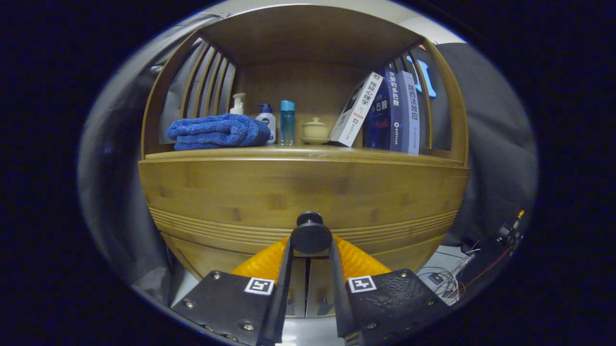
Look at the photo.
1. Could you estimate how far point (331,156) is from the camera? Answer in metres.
0.159 metres or so.
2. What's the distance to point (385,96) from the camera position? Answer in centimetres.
It's about 31.8 centimetres away.
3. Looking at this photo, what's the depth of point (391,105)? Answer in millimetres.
About 305 millimetres from the camera.
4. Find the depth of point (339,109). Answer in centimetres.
Maybe 47.8 centimetres.
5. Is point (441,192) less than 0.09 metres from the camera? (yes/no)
no
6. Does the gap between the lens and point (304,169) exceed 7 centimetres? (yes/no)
yes
